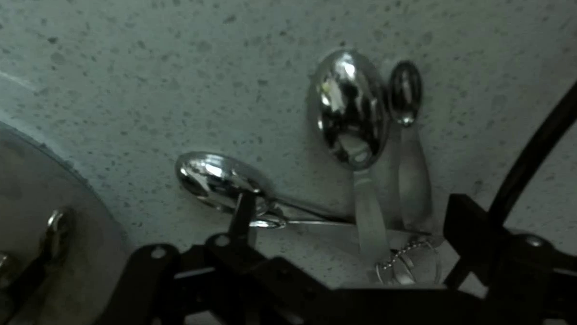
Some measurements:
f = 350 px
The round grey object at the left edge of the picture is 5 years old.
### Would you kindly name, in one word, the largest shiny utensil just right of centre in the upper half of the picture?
Spoon

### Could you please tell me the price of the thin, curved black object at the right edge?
Sorry, I can't tell its price.

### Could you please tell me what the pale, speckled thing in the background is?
It is a flat surface that looks like a countertop.

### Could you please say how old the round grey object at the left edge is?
It is 5 years old.

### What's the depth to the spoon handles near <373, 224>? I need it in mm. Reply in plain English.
Measured from the camera, the spoon handles near <373, 224> is 183mm away.

